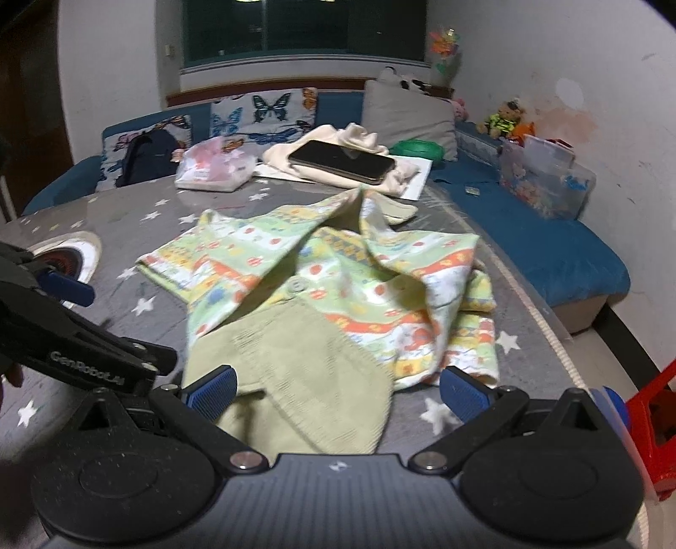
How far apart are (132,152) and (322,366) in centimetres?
156.9

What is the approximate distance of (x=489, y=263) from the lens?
29.9 cm

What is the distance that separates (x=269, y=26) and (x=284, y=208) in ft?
8.502

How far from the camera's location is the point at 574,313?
3.023 ft

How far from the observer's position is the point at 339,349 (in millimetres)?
188

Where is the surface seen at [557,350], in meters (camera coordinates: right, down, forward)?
(0.180, 0.048, 0.207)

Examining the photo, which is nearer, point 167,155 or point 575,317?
point 575,317

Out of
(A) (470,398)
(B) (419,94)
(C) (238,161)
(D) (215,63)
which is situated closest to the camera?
(A) (470,398)

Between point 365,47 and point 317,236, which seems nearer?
point 317,236

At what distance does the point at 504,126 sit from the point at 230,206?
166.6cm

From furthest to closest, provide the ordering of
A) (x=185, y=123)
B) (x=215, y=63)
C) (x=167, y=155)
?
1. (x=215, y=63)
2. (x=185, y=123)
3. (x=167, y=155)

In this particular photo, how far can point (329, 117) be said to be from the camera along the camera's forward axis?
164.3cm

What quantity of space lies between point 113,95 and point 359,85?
1680 mm

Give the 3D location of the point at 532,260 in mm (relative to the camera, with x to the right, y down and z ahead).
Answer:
(614, -101, 853)

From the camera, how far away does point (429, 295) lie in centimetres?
17.1

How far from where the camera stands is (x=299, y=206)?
0.961 feet

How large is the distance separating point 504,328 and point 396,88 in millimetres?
1859

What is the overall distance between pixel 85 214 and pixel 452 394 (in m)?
0.600

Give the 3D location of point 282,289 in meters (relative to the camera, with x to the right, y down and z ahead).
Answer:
(-0.040, -0.002, 0.227)

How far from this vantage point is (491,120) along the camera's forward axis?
146.8cm

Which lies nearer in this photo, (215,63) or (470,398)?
(470,398)

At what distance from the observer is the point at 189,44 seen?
1.732 metres

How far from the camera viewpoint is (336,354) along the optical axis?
186 millimetres
